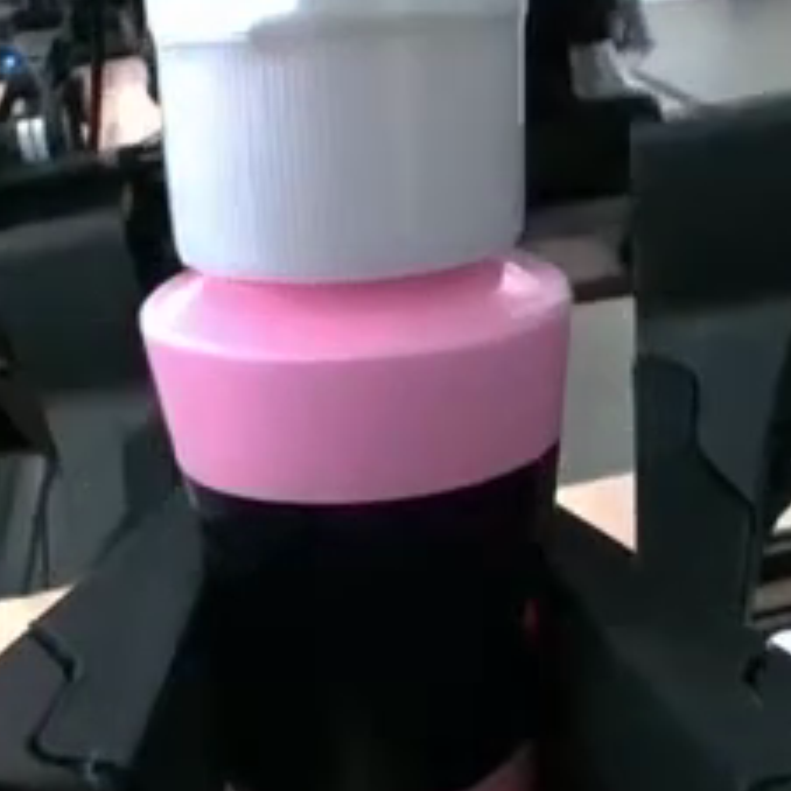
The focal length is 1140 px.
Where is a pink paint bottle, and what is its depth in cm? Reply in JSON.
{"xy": [355, 397], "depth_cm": 7.5}
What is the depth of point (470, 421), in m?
0.078
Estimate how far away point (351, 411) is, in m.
0.075
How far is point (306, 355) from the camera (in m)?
0.074
